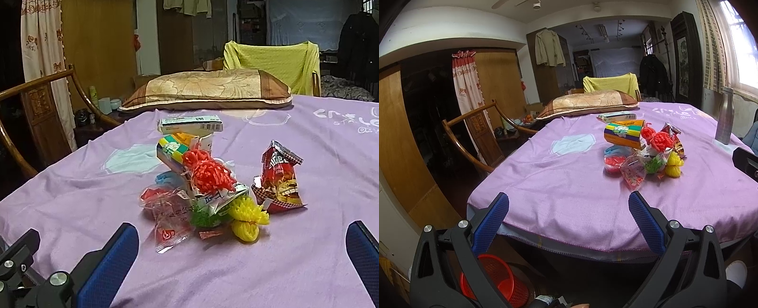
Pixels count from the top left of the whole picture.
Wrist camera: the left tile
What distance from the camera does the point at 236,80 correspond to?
845 mm

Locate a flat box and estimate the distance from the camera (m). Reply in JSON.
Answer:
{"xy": [190, 123], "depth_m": 0.424}

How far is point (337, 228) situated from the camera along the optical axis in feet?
0.945

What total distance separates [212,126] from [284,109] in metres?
0.460

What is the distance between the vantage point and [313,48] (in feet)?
4.142

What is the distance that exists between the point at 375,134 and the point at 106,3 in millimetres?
2546

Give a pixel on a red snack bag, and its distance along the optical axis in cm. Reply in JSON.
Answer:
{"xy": [279, 185], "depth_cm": 34.8}

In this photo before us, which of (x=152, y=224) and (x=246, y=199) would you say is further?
(x=152, y=224)

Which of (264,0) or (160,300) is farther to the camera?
(264,0)

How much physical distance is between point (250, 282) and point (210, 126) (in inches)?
10.29

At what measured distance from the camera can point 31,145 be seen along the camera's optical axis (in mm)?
1082

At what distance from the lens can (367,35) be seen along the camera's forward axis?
5.924 feet

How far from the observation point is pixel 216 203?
0.295 metres

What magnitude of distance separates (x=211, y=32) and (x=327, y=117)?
2.594 m

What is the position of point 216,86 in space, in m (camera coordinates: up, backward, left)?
(0.230, -0.850, -0.090)

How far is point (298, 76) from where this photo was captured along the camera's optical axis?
1.359 metres

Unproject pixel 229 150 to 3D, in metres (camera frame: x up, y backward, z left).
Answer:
(0.007, -0.546, -0.085)

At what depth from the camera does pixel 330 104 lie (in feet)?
2.571

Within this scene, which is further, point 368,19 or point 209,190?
point 368,19

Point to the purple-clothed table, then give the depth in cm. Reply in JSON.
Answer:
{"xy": [284, 284], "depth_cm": 22.5}

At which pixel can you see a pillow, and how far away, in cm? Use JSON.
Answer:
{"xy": [205, 91], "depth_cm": 84.8}
